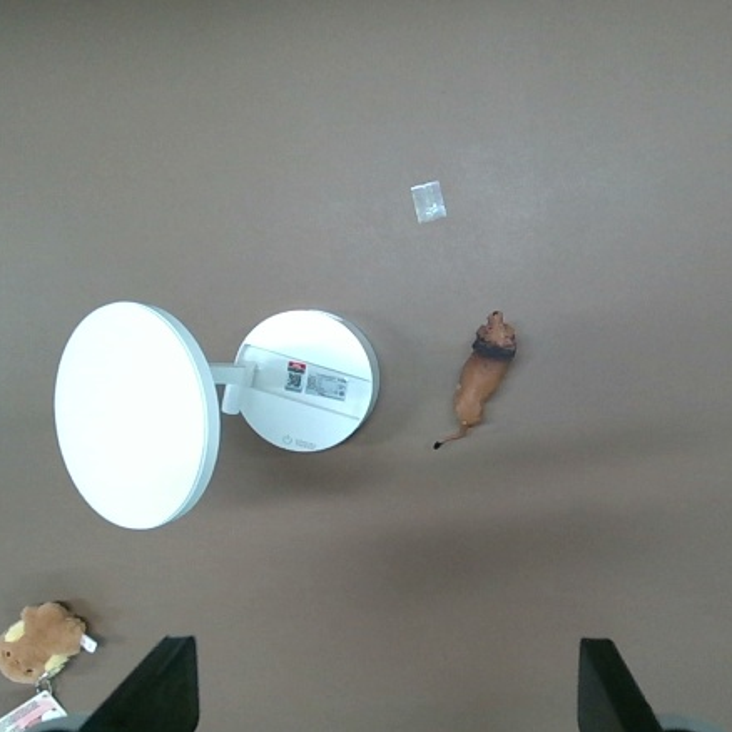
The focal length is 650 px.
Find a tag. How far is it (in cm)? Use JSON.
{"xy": [30, 711], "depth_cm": 63.4}
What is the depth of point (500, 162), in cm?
52.8
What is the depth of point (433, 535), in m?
0.579
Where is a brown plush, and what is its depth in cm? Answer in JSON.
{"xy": [34, 650], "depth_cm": 59.4}
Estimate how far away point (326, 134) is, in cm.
53.6
